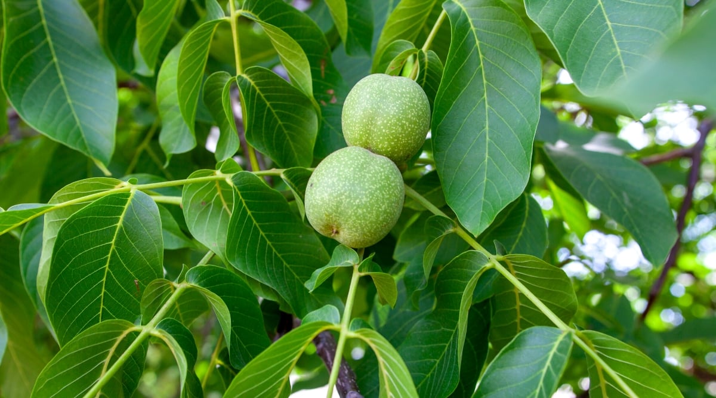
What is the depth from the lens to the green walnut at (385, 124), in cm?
55.4
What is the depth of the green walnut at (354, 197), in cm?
53.9
